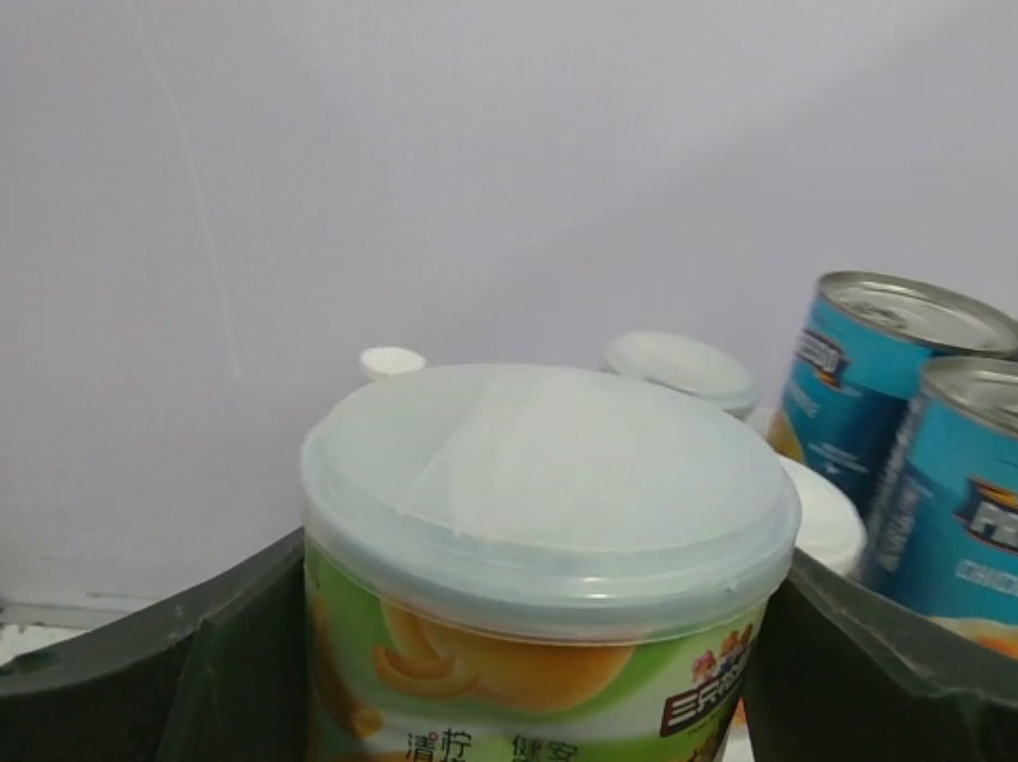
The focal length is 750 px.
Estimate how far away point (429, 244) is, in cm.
50.6
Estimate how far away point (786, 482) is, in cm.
11.0
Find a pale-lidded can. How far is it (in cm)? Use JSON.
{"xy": [549, 549], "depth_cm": 8.6}
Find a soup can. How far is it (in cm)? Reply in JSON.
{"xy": [1011, 521], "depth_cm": 20.6}
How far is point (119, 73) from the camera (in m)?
0.45
